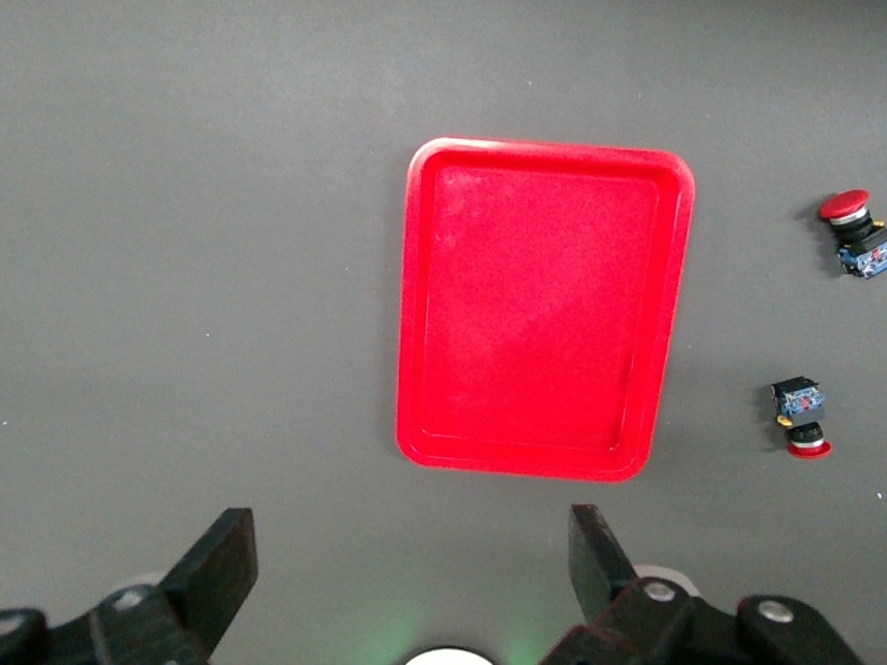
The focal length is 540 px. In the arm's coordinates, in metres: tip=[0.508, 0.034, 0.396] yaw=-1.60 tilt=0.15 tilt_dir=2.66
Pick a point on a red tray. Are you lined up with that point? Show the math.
Red tray: at (543, 248)
Where the gripper would land: (463, 313)
Gap right in the image ~ 0.080 m
Gap up in the image ~ 0.064 m
Image right, in the arm's axes = (cos(yaw), sin(yaw)) = (cos(-1.60), sin(-1.60)) = (-0.029, -1.000)
Image up, in the arm's axes = (-sin(yaw), cos(yaw)) = (1.000, -0.029)
Move = gap right * image right + gap up * image up = 0.080 * (-0.029, -1.000) + 0.064 * (1.000, -0.029) = (0.062, -0.082) m
New position = tip + move = (0.508, 0.034) + (0.062, -0.082) = (0.570, -0.048) m
Length of the move = sqrt(0.062**2 + (-0.082)**2) = 0.103 m
Lined up (within 0.02 m)? 0.103 >= 0.02, so no
